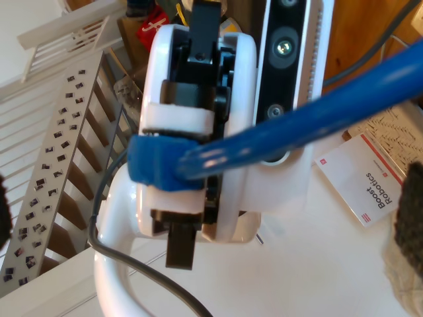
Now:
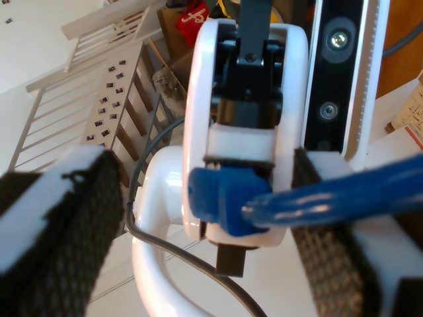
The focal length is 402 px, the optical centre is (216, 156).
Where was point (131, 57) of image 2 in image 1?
[91, 66]
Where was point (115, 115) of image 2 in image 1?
[75, 126]
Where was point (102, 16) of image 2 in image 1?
[59, 26]
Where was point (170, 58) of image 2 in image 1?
[132, 68]
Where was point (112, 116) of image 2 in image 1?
[71, 127]
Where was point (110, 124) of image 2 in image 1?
[69, 135]
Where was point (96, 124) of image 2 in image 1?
[55, 135]
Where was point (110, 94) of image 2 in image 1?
[70, 104]
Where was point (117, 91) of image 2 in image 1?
[77, 101]
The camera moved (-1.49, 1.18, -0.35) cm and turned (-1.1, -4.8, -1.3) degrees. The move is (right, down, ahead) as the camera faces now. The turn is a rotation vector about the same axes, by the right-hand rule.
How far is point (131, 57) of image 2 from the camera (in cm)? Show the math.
Match in image 1: (91, 66)
Lens distortion: small
Corrected for the turn = (91, 66) rotated by (1.1, 4.8, 1.3) degrees = (129, 58)
Shift in x = 129 - 131 = -2 px, too small to triangulate
Estimated depth ≈ 359.6 cm
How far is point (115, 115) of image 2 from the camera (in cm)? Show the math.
Match in image 1: (75, 126)
Lens distortion: small
Corrected for the turn = (75, 126) rotated by (1.1, 4.8, 1.3) degrees = (112, 116)
Shift in x = 112 - 115 = -3 px, too small to triangulate
Estimated depth ≈ 371.9 cm
